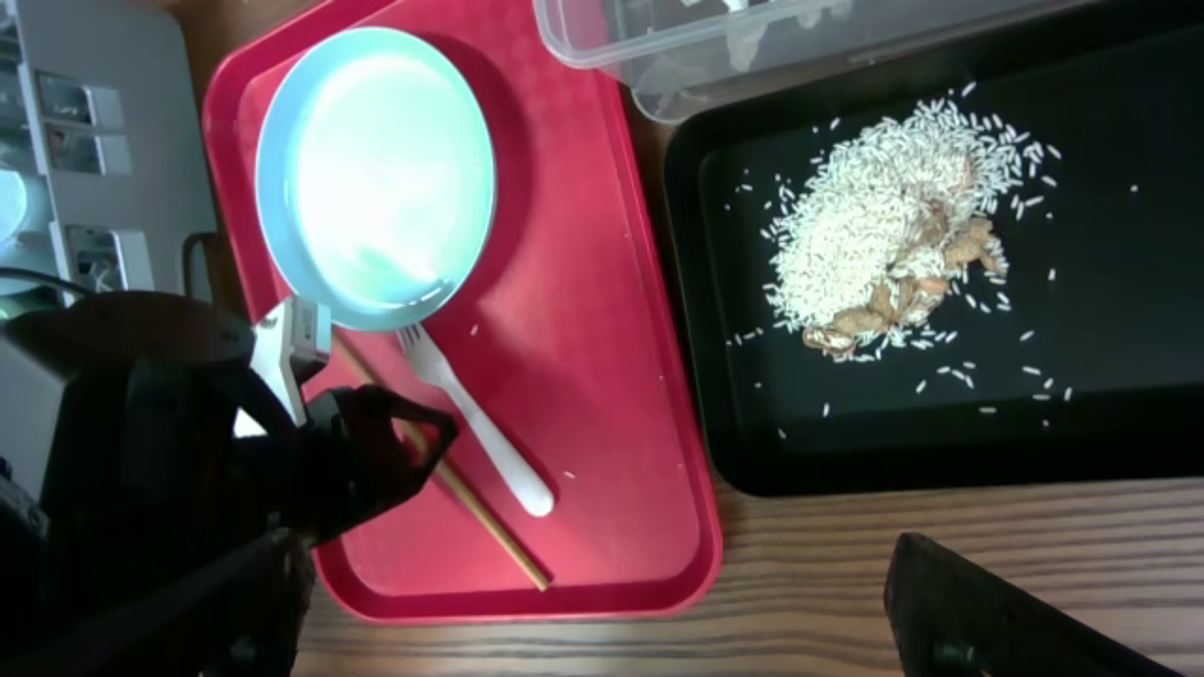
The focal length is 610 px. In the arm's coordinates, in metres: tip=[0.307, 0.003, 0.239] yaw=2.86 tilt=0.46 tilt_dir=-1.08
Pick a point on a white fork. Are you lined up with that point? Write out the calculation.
White fork: pixel (427, 360)
Where the gripper would land: (750, 357)
Gap right in the image: about -0.201 m
Gap up in the image: about -0.011 m
Image right, in the arm's axes = (cos(yaw), sin(yaw)) = (cos(2.86), sin(2.86)) = (-0.961, 0.278)
Image up, in the arm's axes = (-sin(yaw), cos(yaw)) = (-0.278, -0.961)
Move = gap right * image right + gap up * image up = -0.201 * (-0.961, 0.278) + (-0.011) * (-0.278, -0.961) = (0.196, -0.045) m
Target = tip + move = (0.307, 0.003) + (0.196, -0.045) = (0.503, -0.042) m
Distance to move = sqrt(0.196^2 + (-0.045)^2) = 0.201 m
Lined up (within 0.02 m)? 0.201 >= 0.02, so no
